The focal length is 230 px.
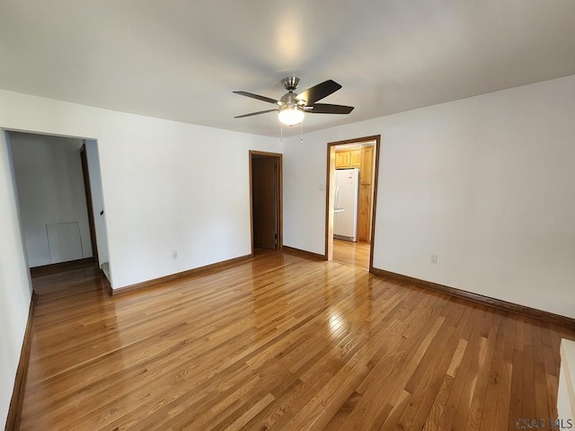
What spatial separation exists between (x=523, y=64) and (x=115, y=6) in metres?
2.91

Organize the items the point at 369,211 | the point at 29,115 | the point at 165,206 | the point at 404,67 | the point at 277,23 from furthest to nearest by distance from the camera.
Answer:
the point at 369,211 > the point at 165,206 > the point at 29,115 > the point at 404,67 > the point at 277,23

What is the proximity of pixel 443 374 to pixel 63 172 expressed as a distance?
578cm

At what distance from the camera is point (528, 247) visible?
94.3 inches

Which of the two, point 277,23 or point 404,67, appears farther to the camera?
point 404,67

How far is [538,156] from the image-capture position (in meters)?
2.30

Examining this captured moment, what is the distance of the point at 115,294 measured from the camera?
116 inches

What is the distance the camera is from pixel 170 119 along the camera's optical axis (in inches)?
127

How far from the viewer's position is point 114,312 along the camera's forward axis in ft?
8.45

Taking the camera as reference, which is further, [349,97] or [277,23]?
[349,97]

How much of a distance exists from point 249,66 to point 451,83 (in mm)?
1919

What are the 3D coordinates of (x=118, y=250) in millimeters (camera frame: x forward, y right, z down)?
(2947, -2167, 443)

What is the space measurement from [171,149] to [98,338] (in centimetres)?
239

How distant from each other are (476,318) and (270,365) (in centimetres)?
219

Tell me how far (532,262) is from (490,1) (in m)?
2.48

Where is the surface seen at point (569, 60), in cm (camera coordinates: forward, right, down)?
(183, 224, -123)

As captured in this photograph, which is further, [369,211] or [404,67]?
[369,211]

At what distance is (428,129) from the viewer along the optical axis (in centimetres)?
295

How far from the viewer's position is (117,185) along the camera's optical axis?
9.48 ft

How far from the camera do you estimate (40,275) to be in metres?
3.65

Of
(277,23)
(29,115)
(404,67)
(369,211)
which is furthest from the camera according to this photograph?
(369,211)

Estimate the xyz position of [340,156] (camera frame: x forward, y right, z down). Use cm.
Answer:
(591, 135, -151)

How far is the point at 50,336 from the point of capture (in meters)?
2.15
